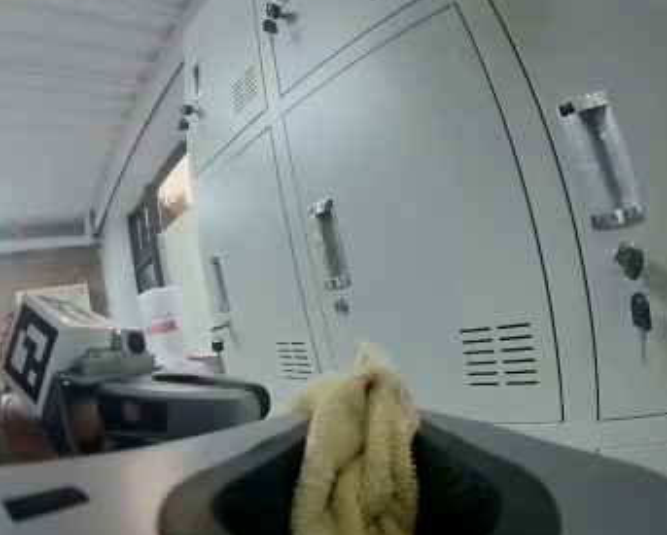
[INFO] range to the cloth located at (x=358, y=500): 7.5 cm.
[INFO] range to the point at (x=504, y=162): 21.7 cm.
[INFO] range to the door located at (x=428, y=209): 26.9 cm.
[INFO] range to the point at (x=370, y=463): 7.6 cm.
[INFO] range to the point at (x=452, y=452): 6.7 cm.
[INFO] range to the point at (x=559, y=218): 19.3 cm.
